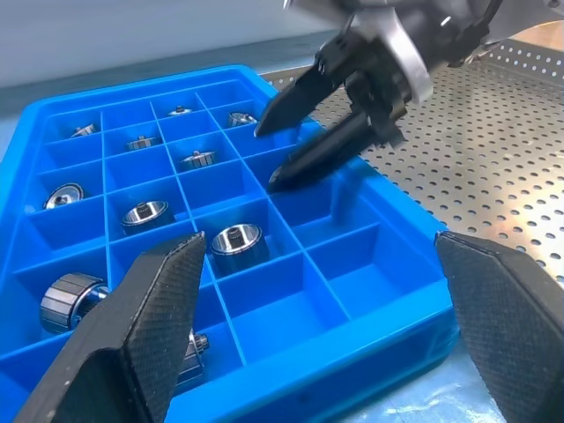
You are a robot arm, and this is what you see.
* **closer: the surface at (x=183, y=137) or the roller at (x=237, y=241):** roller at (x=237, y=241)
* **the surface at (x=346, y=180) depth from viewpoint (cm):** 24
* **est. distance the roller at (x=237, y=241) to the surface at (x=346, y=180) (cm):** 8
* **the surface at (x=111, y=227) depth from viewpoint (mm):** 216
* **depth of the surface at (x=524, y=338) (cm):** 6
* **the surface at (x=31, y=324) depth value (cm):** 19
